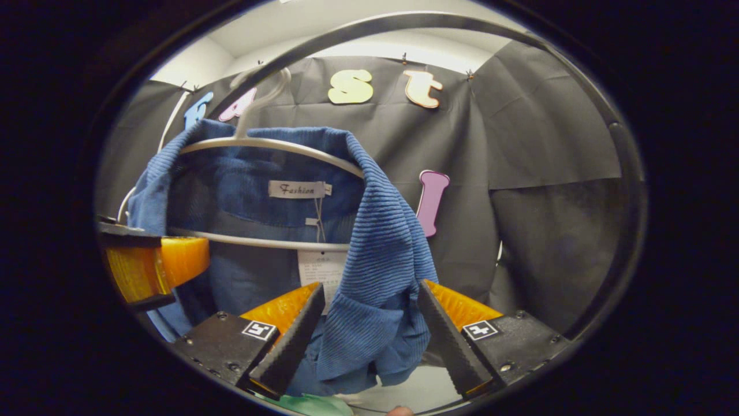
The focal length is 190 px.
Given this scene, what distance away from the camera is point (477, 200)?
65.1cm

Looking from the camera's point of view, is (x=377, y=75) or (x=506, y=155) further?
(x=377, y=75)

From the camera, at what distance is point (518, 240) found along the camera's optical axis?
1.659 feet

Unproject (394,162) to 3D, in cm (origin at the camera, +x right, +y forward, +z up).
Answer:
(8.4, 62.8, 20.4)

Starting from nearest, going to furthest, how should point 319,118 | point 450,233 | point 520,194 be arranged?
point 520,194 < point 319,118 < point 450,233

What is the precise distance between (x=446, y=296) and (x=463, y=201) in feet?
2.117

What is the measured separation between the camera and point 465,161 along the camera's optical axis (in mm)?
656

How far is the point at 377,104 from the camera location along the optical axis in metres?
0.600

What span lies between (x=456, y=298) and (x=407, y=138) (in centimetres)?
64.7

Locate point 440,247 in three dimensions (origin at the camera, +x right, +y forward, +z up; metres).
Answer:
(0.280, 0.680, -0.153)

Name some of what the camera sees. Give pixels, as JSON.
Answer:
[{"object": "rail", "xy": [404, 23]}]

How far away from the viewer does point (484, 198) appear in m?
0.645

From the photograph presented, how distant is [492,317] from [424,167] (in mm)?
631

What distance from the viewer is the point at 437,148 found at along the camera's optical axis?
0.632 metres

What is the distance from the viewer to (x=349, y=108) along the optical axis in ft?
1.933

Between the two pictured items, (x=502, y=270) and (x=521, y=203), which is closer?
(x=521, y=203)

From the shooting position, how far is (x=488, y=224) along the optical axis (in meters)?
0.643

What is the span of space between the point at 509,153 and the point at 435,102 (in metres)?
0.384
